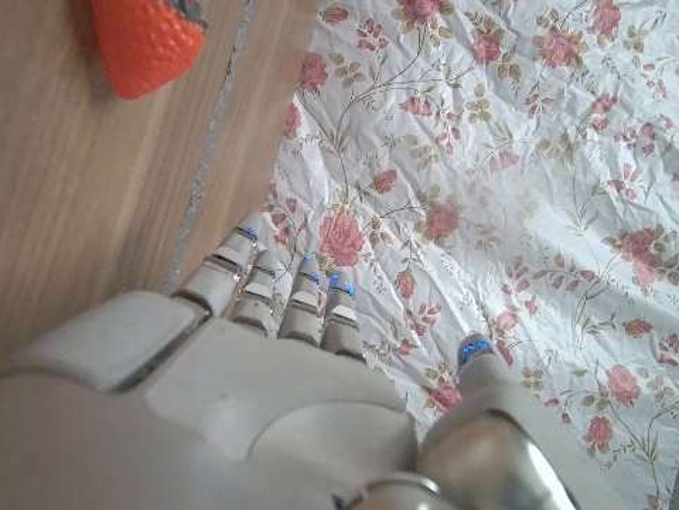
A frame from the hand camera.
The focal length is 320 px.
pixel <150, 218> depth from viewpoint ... 20.3 cm
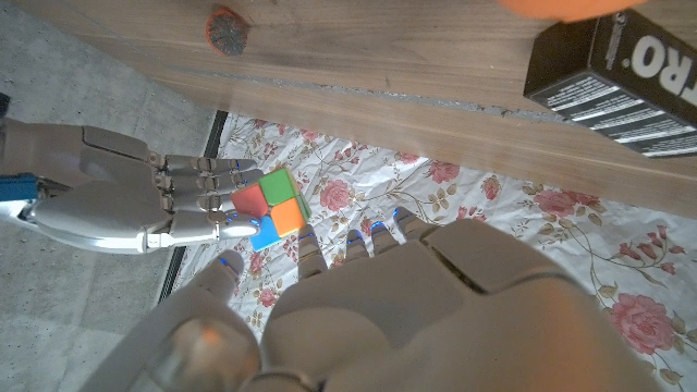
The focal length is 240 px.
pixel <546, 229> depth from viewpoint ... 44.6 cm
